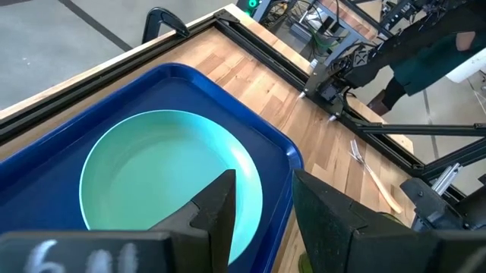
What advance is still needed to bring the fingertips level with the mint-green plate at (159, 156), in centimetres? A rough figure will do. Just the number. 26
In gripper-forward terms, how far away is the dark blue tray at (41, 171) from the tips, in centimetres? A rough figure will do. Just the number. 18
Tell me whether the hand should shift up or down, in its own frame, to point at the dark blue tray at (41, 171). down
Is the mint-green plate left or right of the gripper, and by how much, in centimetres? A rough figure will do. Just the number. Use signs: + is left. +14
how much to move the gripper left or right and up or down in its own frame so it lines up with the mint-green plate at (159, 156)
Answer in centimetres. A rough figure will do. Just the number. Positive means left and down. +14, +10
